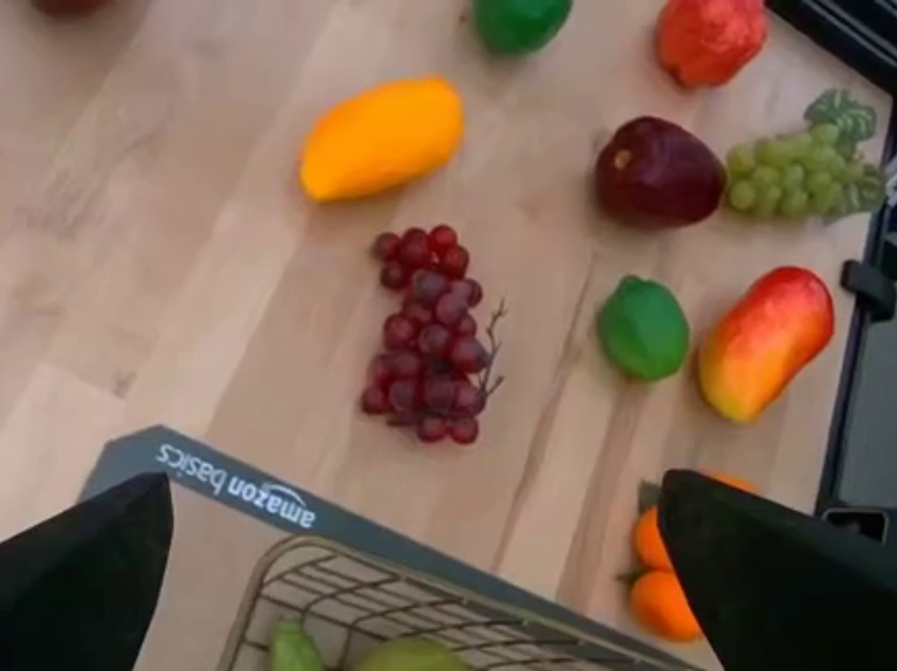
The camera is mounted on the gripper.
Query: Seen through the back of a slide of this image, which side holds the red apple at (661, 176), left or right?
Result: left
Query: Panning which way, left or right, would carry the red apple out of view before it ever reaches the centre?
Result: left
